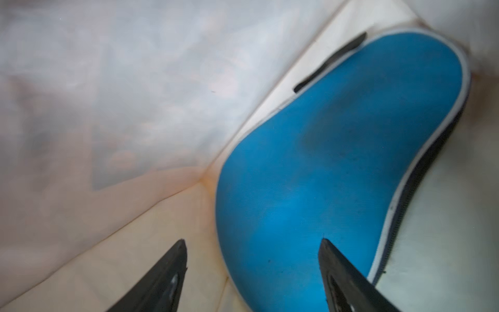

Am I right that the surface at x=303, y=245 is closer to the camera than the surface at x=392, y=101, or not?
no
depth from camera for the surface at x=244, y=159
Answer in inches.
I'd estimate 10.6 inches.
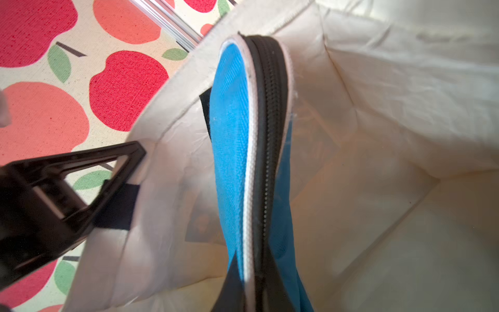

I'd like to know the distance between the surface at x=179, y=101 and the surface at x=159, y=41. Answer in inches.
roughly 16.3 inches
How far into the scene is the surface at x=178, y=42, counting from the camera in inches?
That's 18.7 inches.
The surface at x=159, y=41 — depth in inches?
Roughly 17.8 inches from the viewpoint.
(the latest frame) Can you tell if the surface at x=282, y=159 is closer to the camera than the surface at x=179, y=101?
yes
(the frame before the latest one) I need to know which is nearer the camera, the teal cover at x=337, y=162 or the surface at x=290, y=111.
the teal cover at x=337, y=162
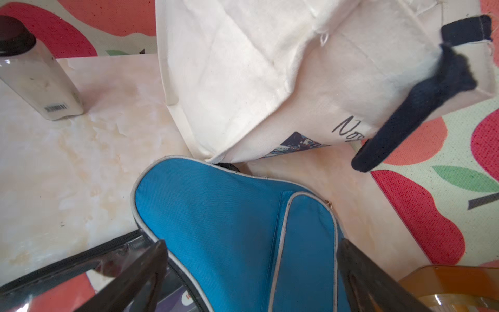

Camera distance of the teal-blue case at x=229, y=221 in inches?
7.6 inches.
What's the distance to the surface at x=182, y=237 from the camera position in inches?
Depth: 6.6 inches.
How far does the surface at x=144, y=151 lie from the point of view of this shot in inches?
Looks like 10.2 inches.
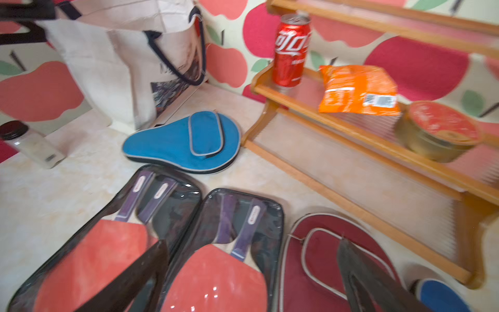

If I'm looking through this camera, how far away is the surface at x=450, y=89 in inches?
That's 15.1 inches.
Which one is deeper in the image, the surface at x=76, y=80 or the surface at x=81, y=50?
The surface at x=76, y=80 sits farther back.
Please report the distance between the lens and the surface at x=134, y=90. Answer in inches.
Approximately 15.9 inches.
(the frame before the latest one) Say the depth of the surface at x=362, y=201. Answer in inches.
Its depth is about 12.9 inches.
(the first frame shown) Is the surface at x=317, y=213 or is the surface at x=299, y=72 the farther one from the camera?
The surface at x=299, y=72 is further.
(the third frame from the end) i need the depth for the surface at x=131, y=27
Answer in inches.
The surface at x=131, y=27 sits about 16.6 inches away.
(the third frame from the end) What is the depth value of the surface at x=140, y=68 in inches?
Estimated at 16.8 inches.
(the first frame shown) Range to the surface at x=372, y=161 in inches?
It's roughly 6.8 inches from the lens.
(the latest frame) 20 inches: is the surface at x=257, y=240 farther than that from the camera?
no
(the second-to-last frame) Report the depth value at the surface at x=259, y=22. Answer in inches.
It's about 4.4 inches away.
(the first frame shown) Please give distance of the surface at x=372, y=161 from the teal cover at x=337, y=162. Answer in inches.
It's about 1.2 inches.
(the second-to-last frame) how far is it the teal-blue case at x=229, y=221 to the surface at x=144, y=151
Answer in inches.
About 6.5 inches.
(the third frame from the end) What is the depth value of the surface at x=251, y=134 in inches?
2.7 inches, roughly.
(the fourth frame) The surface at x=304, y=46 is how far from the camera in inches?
The depth is 12.5 inches.
